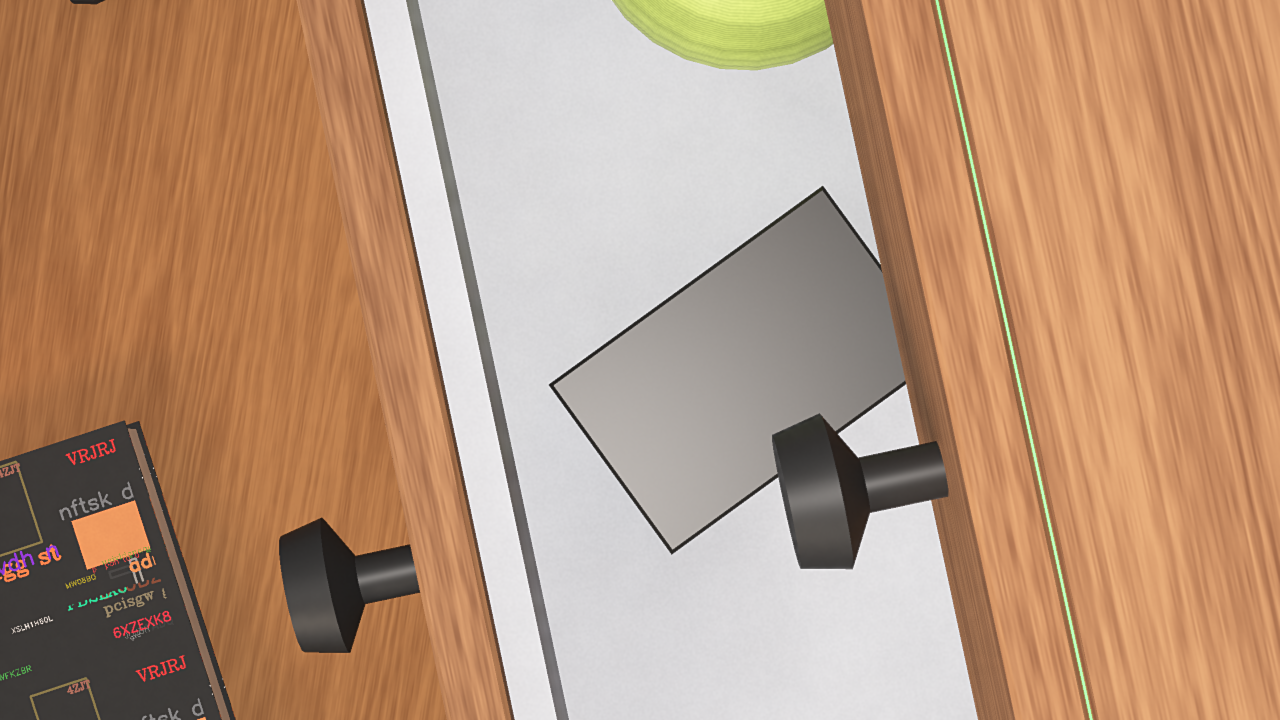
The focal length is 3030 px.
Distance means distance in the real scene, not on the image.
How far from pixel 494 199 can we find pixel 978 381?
0.176 meters

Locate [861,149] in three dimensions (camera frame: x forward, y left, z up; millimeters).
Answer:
(557, -41, 39)

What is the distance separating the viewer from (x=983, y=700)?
0.546 metres

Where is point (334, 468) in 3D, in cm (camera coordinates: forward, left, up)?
(89.7, 9.0, -3.2)

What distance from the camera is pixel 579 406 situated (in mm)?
614

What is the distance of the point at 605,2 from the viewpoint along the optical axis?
648 millimetres

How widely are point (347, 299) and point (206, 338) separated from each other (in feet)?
0.142

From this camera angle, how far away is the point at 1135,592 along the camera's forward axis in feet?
1.598

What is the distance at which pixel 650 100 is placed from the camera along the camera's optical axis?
647mm

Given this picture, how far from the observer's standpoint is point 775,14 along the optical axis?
0.593 metres

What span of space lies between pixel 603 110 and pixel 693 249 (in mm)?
35

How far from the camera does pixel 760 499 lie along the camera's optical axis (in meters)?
0.645

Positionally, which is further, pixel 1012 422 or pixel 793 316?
pixel 793 316

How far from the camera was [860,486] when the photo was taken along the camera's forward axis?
20.66 inches

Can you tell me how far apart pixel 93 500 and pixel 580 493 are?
0.879 ft

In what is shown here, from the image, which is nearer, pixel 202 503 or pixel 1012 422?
pixel 1012 422

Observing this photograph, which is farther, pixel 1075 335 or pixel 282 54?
pixel 282 54

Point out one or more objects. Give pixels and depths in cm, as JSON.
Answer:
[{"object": "box", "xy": [738, 369], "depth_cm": 61.5}]
